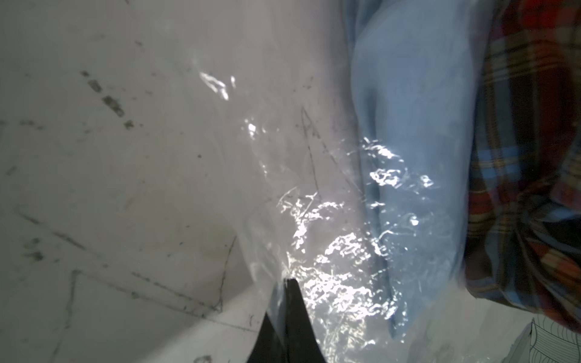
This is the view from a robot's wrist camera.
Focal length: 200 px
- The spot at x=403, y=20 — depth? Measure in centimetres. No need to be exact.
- around 10 centimetres
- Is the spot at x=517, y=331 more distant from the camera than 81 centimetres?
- no
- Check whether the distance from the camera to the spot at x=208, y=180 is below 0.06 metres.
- no
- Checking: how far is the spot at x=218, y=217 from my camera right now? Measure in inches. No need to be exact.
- around 3 inches
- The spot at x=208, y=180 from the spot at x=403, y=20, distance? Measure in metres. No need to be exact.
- around 0.11 metres
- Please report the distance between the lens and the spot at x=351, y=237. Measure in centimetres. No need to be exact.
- around 12 centimetres
